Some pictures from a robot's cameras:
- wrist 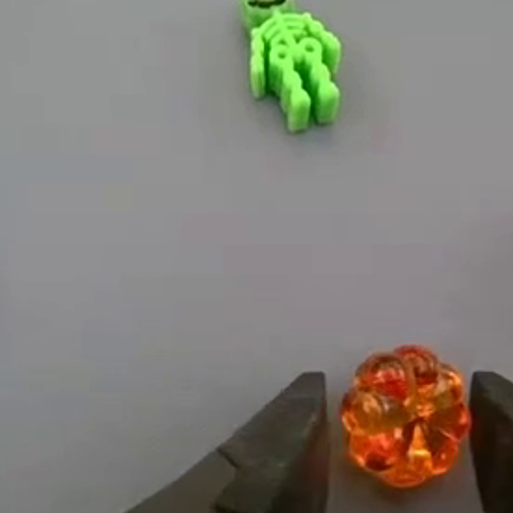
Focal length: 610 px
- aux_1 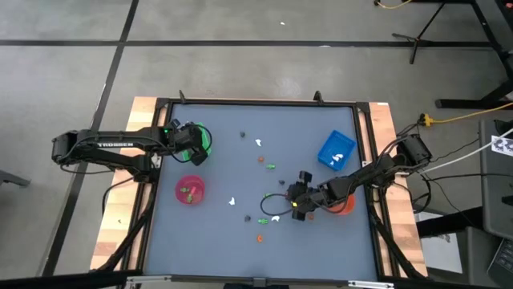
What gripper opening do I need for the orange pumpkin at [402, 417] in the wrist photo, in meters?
0.021 m
